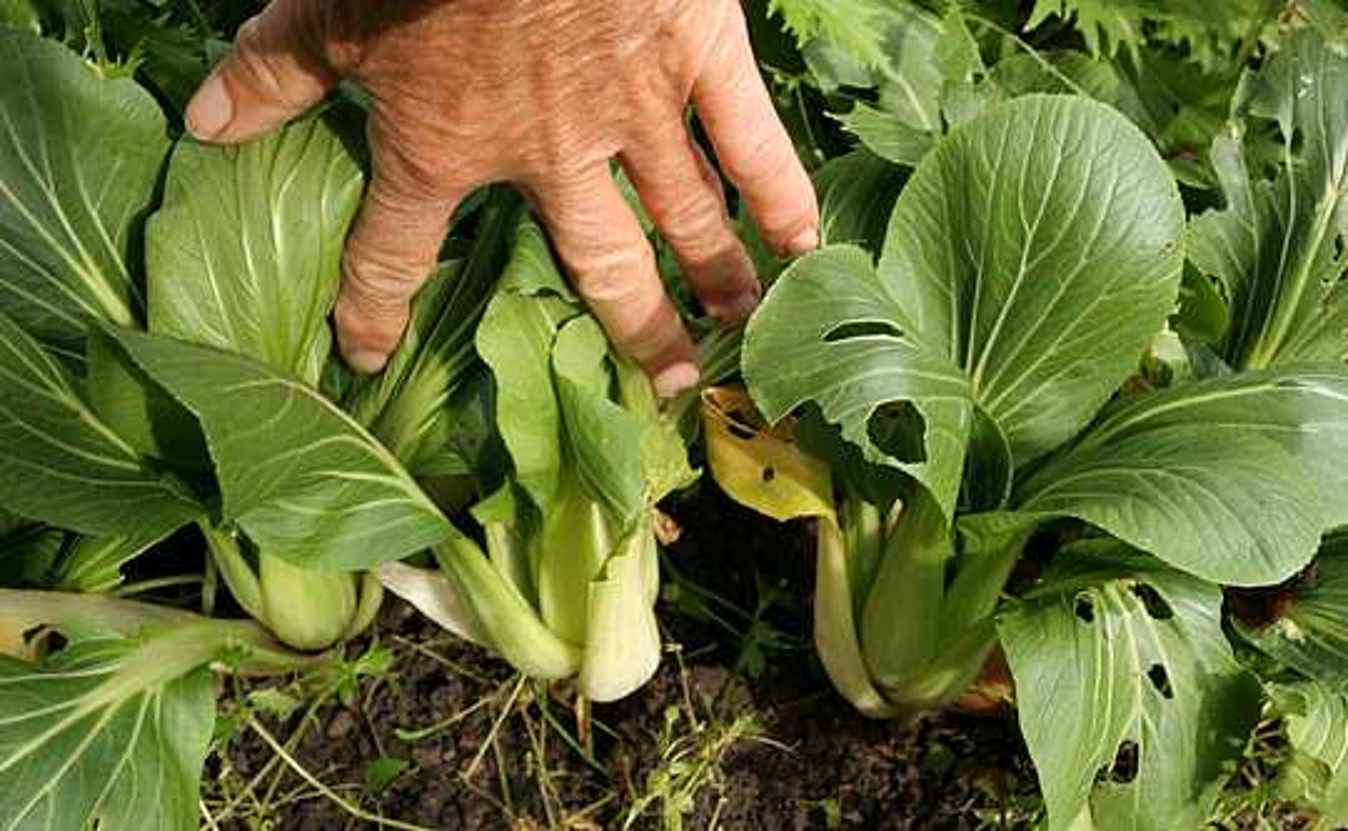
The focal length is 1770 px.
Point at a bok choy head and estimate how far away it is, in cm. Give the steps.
Location: (565, 487)
Endpoints: (540, 228), (590, 697)
Size in the image = √((590 - 540)² + (697 - 228)²) = 472 px
True size ≈ 18.1 cm
Distance from the camera = focal length · true size / size in the image = 1770 · 18.1 / 472 = 67.9 cm
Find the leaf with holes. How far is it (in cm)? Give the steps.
Location: (1039, 260)
Endpoints: (1024, 460), (1049, 98)
Size in the image = √((1049 - 1024)² + (460 - 98)²) = 363 px
True size ≈ 13.3 cm
Distance from the camera = focal length · true size / size in the image = 1770 · 13.3 / 363 = 64.9 cm
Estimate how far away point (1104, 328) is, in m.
0.647
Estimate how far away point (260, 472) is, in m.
0.591
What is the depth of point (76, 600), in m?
0.669
